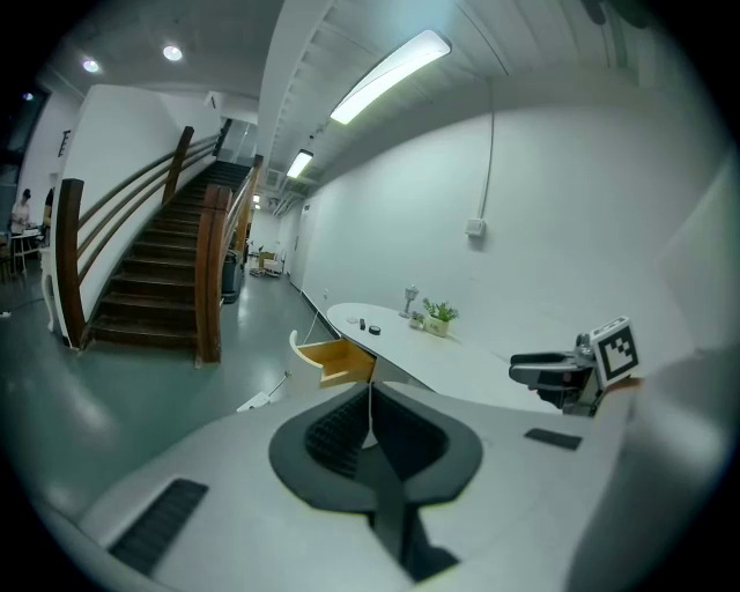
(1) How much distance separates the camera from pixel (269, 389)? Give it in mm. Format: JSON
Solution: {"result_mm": 1067}
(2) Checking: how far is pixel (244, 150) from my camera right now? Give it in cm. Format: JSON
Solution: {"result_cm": 334.8}
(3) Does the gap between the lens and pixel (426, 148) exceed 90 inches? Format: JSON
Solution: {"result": false}
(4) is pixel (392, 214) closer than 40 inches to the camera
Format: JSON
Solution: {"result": false}
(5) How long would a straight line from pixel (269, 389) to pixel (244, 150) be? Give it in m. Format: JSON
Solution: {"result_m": 5.833}
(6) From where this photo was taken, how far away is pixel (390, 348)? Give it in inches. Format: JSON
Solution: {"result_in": 23.4}
